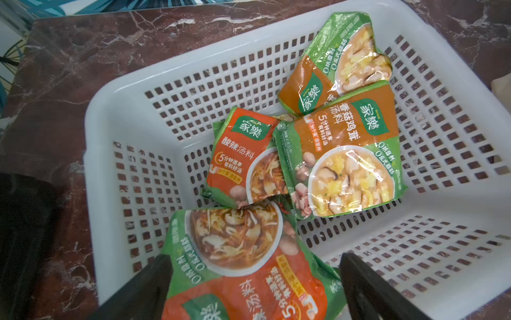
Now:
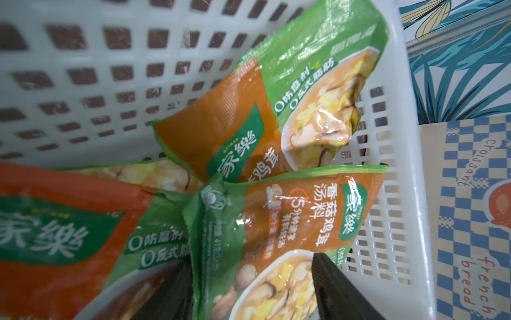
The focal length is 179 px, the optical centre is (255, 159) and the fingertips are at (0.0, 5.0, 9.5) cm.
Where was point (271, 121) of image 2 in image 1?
[325, 78]
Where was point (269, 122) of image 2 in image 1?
[323, 79]
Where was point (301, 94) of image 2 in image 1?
[336, 60]
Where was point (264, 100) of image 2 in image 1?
[316, 69]
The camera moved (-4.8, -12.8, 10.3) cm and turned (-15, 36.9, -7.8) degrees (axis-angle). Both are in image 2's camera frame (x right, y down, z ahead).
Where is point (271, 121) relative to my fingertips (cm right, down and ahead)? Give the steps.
In image 1: (325, 78)
Lens distortion: small, but non-square pixels can throw off triangulation
Estimated depth ≈ 10.1 cm
Right of the camera = (x - centre x) * depth / focal length = (271 - 255) * 10.1 / 179 = 0.9 cm
Down from the camera = (y - centre y) * depth / focal length = (121 - 159) * 10.1 / 179 = -2.1 cm
From the fingertips = (right, down, depth) - fingertips = (0.9, -2.1, 10.1) - (0.0, 5.0, 9.5) = (0.9, -7.1, 0.6) cm
Would closing now pinch that exact spot? no
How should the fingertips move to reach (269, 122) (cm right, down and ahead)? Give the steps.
In image 1: (323, 79)
Lens distortion: small, but non-square pixels can throw off triangulation
Estimated depth ≈ 10.0 cm
Right of the camera ≈ 0.8 cm
Down from the camera ≈ -1.9 cm
From the fingertips = (right, down, depth) - fingertips = (0.8, -1.9, 10.0) - (0.0, 5.0, 9.5) = (0.8, -6.9, 0.5) cm
Would closing now pinch that exact spot? no
